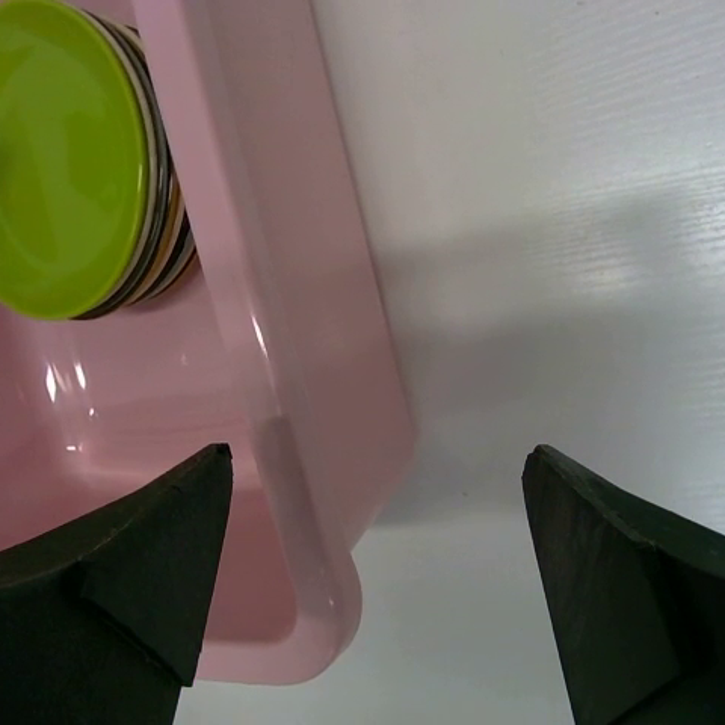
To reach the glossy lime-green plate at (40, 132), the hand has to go left.
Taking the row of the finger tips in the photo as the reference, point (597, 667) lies below it.
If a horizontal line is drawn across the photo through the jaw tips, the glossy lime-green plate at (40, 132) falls above it.
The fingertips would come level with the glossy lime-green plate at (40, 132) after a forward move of 8 in.
